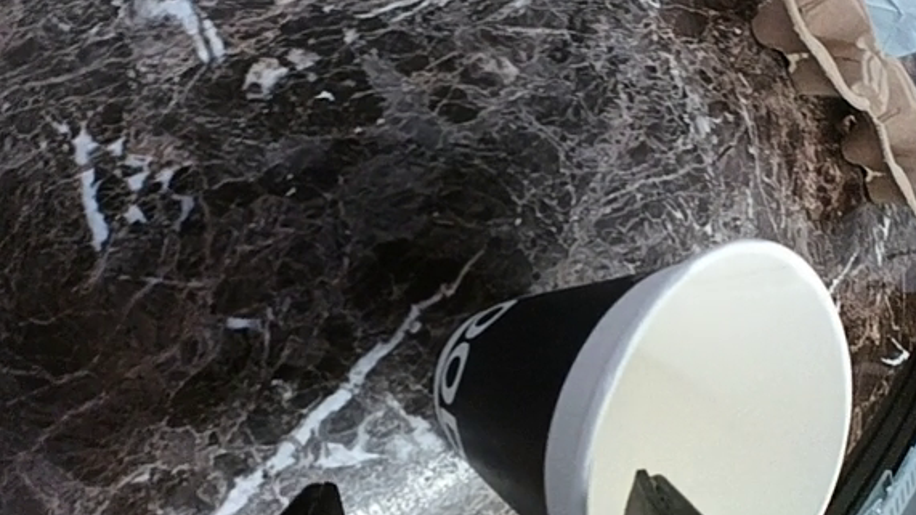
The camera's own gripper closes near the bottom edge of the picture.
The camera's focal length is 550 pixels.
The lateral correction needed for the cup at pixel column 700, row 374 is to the right.
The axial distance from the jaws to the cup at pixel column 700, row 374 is 41 millimetres.
